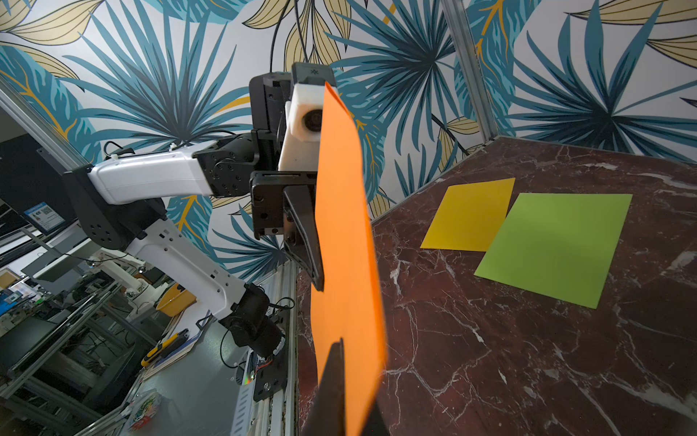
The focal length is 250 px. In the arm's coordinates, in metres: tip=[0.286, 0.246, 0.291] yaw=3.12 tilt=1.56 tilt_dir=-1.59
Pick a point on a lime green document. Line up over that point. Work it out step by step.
Lime green document: at (550, 251)
Going straight down, the gripper lands: below the picture
Gap right in the picture ~ 0.222 m
Gap up in the picture ~ 0.252 m
Picture right, in the arm's axes = (cos(yaw), sin(yaw)) = (cos(3.12), sin(3.12)) = (-1.000, 0.022)
Picture up, in the arm's axes = (-sin(yaw), cos(yaw)) = (-0.022, -1.000)
Move = gap right * picture right + gap up * picture up = 0.222 * (-1.000, 0.022) + 0.252 * (-0.022, -1.000) = (-0.228, -0.247) m
Goal = tip + move = (0.286, 0.246) + (-0.228, -0.247) = (0.058, -0.001) m
Distance to move = sqrt((-0.228)**2 + (-0.247)**2) = 0.336 m
Lined up before moving (within 0.02 m)? 0.336 >= 0.02, so no
